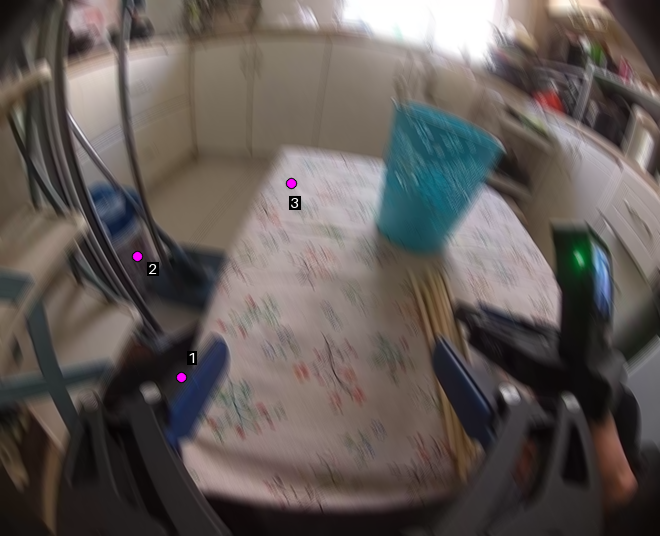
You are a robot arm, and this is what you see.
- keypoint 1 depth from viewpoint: 0.077 m.
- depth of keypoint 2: 0.560 m.
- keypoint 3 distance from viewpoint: 0.371 m.
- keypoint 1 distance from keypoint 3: 0.340 m.
